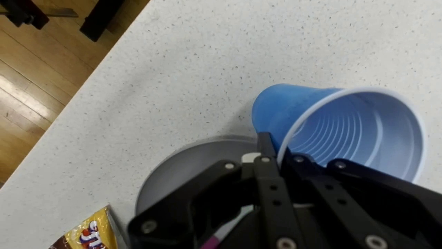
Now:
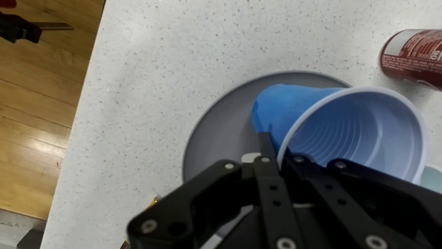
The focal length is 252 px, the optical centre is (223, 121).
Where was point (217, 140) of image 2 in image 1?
[178, 175]
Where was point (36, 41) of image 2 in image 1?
[40, 28]
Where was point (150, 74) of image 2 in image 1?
[139, 105]
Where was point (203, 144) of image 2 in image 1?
[165, 175]
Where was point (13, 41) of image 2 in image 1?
[18, 25]
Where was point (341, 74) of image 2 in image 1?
hidden
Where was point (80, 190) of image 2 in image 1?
[37, 181]
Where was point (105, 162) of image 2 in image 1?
[70, 163]
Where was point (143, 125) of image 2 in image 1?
[117, 143]
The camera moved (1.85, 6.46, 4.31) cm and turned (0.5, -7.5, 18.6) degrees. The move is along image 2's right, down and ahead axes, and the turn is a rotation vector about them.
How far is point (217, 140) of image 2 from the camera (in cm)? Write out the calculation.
Same point in image 1: (178, 175)
Lens distortion: small
Without the rotation = (178, 175) rotated by (-0.5, 7.5, -18.6) degrees = (230, 183)
Shift in y = 183 - 140 = 43 px
Pixels from centre = 183 - 121 = 62 px
Depth = (focal length × move down - pixels from centre × move ahead) / shift = (252 × 6.46 - 62 × 4.31) / 43 = (1627.92 - 267.22) / 43 = 1360.7 / 43 = 31.6 cm
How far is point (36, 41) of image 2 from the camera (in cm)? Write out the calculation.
Same point in image 1: (40, 28)
Lens distortion: small
Without the rotation = (40, 28) rotated by (-0.5, 7.5, -18.6) degrees = (69, 91)
Shift in y = 91 - 41 = 50 px
Pixels from centre = 91 - 121 = -30 px
Depth = (focal length × move down - pixels from centre × move ahead) / shift = (252 × 6.46 - (-30) × 4.31) / 50 = (1627.92 - (-129.3)) / 50 = 1757.22 / 50 = 35.1 cm
